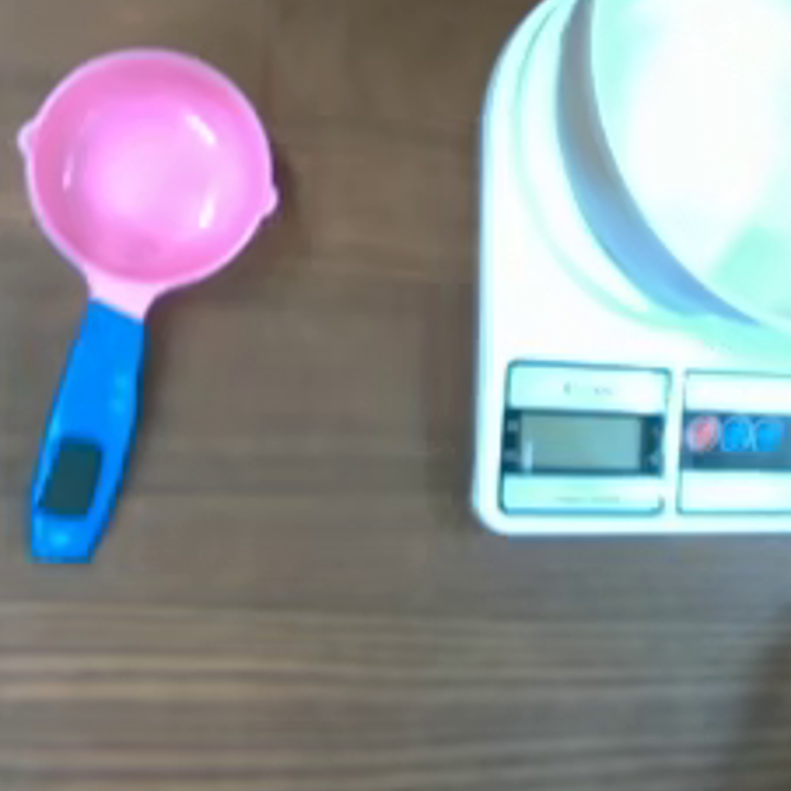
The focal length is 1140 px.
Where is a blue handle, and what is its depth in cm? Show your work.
Position in the image: (96, 407)
Endpoints: (56, 560), (118, 312)
Apparent size = √((118 - 56)² + (560 - 312)²) = 256 px
Actual size ≈ 8.0 cm
Distance = focal length · actual size / apparent size = 1140 · 8.0 / 256 = 35.6 cm
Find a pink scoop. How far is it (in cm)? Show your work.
Position in the image: (141, 138)
Endpoints: (75, 75), (220, 264)
Apparent size = √((220 - 75)² + (264 - 75)²) = 238 px
Actual size ≈ 7.3 cm
Distance = focal length · actual size / apparent size = 1140 · 7.3 / 238 = 35.0 cm
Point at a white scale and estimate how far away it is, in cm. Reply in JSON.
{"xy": [656, 418], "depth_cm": 42.7}
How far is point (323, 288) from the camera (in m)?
0.408
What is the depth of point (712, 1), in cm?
43.0
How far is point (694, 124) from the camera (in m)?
0.432
